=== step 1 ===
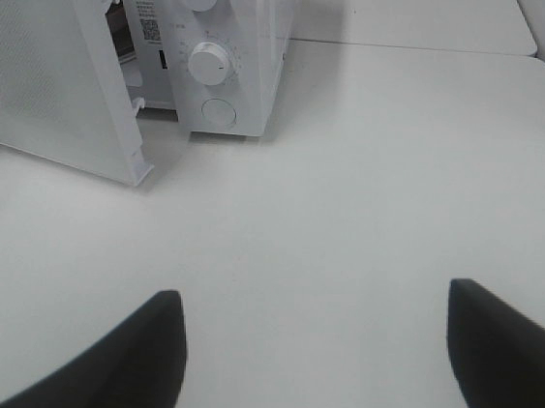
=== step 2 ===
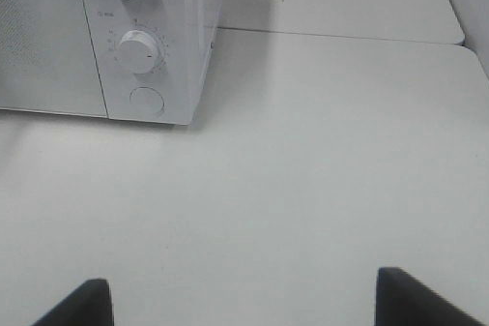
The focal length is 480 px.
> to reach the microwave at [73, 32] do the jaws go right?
no
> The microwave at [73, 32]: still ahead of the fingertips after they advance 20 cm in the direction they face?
yes
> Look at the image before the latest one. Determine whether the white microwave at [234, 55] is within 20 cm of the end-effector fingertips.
no
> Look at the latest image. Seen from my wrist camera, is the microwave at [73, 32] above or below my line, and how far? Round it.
up 4 cm
